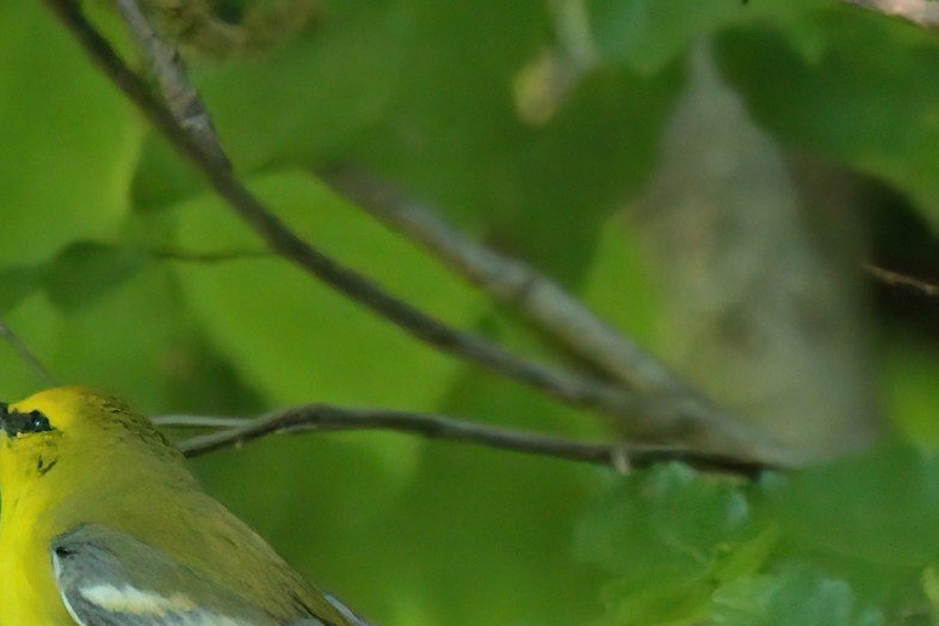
Estimate the camera's range to the diagonal branch @ (558, 318). It's about 348 mm away.
At what distance from the camera does the bare twig @ (445, 430) appear? About 292 mm.
What width must the gripper clear to close on the diagonal branch @ (558, 318)? roughly 7 mm
